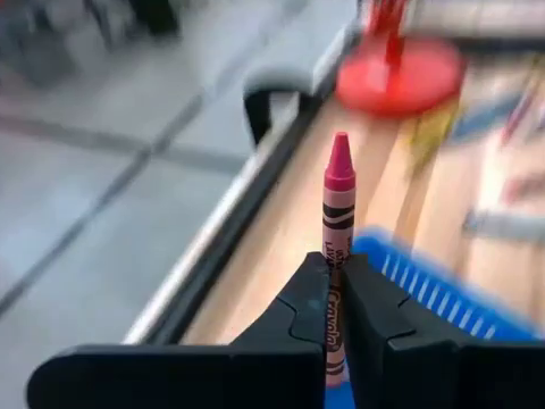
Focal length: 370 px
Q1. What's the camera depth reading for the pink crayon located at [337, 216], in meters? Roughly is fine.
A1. approximately 0.1 m

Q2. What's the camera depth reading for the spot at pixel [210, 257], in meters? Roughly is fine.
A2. approximately 0.3 m

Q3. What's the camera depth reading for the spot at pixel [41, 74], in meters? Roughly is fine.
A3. approximately 3.1 m

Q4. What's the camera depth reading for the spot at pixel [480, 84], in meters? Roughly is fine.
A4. approximately 0.4 m

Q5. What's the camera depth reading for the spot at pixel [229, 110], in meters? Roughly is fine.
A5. approximately 2.1 m

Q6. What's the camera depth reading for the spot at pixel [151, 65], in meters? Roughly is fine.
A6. approximately 2.8 m

